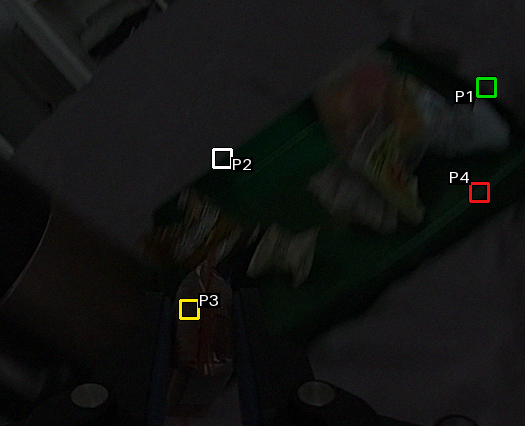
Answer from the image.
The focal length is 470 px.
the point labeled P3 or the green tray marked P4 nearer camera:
point labeled P3
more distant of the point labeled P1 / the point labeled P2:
point labeled P2
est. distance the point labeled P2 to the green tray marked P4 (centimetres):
25.9
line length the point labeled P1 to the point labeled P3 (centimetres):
31.4
